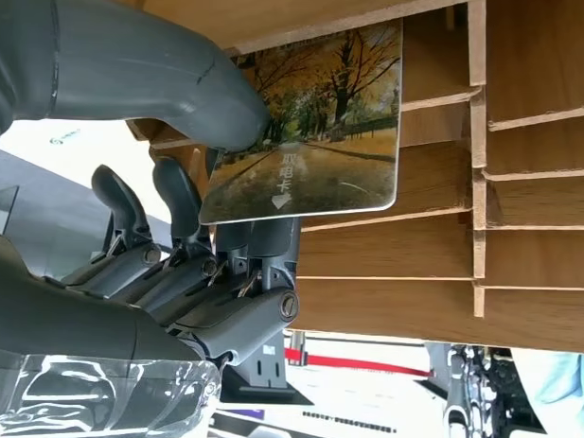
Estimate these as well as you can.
- the spot at 564,219 depth estimate: 13 cm
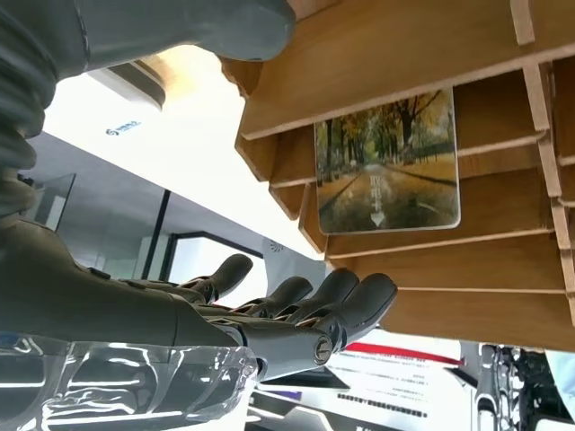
- the spot at 62,108 depth estimate: 26 cm
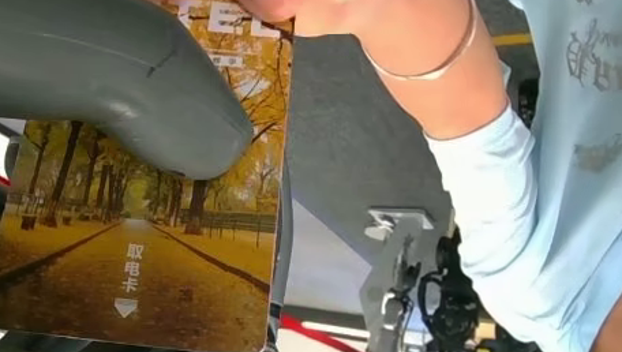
- the spot at 407,292 depth estimate: 196 cm
